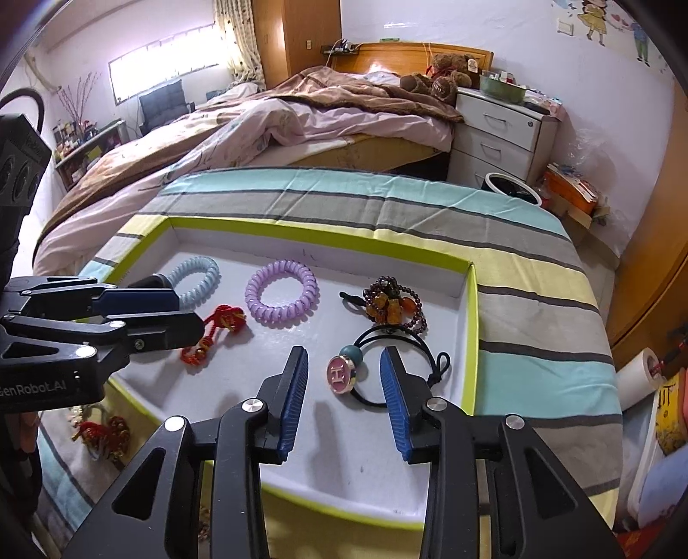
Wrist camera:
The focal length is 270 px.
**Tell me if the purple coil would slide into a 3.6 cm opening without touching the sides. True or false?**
false

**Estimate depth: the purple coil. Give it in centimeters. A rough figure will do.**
17

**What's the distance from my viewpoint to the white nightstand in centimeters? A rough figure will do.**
80

